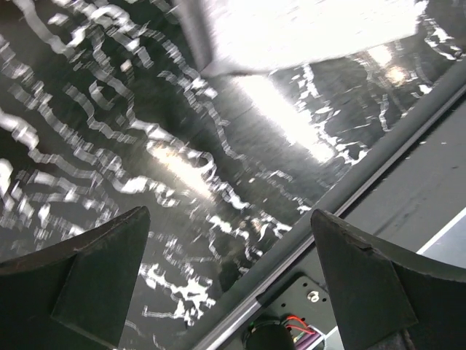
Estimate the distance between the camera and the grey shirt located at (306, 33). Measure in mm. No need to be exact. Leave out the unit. 274
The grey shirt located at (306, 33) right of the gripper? Yes
